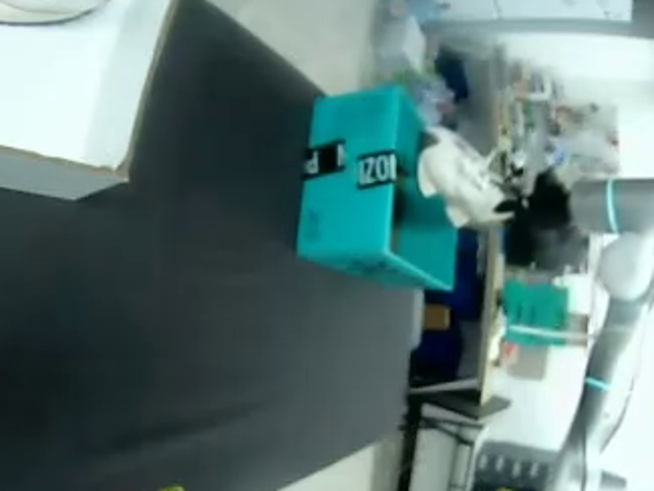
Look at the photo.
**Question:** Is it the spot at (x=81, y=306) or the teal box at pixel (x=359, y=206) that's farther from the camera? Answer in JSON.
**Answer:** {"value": "teal box at pixel (x=359, y=206)"}

